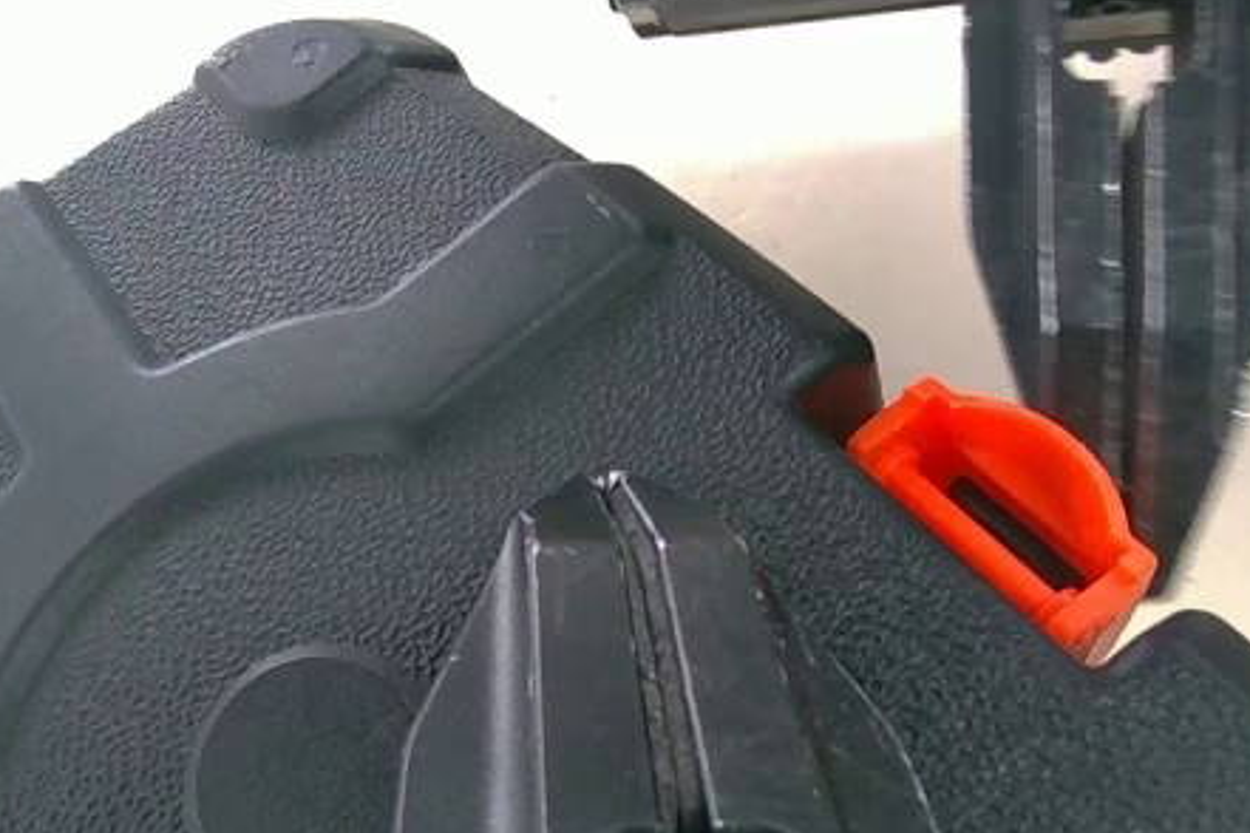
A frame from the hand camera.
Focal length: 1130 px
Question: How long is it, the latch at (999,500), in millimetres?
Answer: 29 mm.

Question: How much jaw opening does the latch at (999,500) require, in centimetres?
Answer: 1.6 cm.

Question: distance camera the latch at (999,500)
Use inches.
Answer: 4.4 in.

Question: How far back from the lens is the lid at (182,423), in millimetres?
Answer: 133 mm.

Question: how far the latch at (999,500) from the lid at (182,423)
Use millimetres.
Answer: 91 mm.

